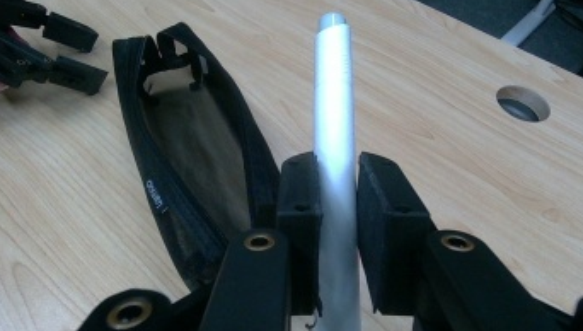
<question>Between the unzipped black fabric pencil case located at (196, 159) and the smooth silver-white pen located at (334, 103), which is further from where the shot was taken?</question>
<answer>the unzipped black fabric pencil case</answer>
<question>Work out whether point (571, 53) or point (34, 326) is the more distant one.</question>
<answer>point (571, 53)</answer>
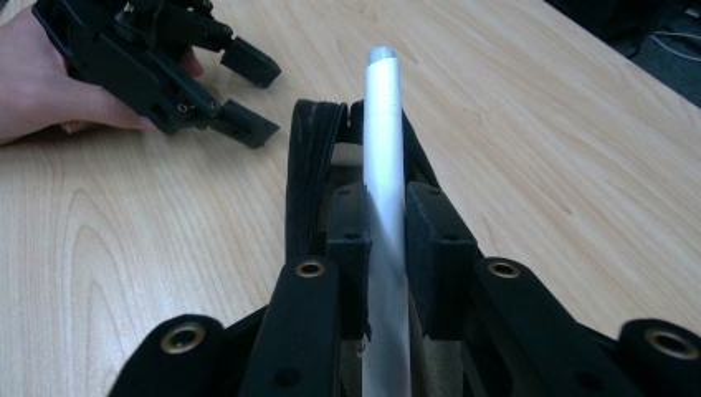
<question>Between the silvery-white pen located at (381, 124) and the pouch located at (309, 174), which is further from where the shot was taken?</question>
<answer>the pouch</answer>
<question>Work out whether point (37, 181) or point (116, 282) is the more distant one.</question>
<answer>point (37, 181)</answer>
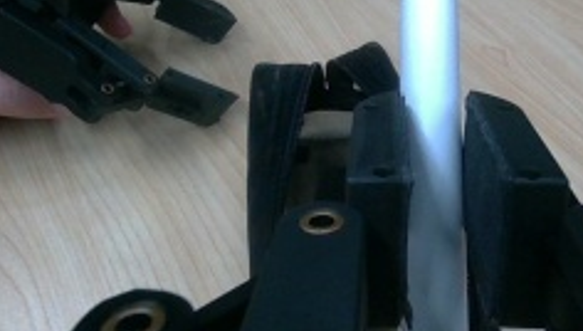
<question>Between the pen located at (431, 30) and point (337, 60), which is further from where the shot was taken?</question>
<answer>point (337, 60)</answer>
<question>Work out whether point (40, 100) or point (307, 272) is the more distant one.</question>
<answer>point (40, 100)</answer>
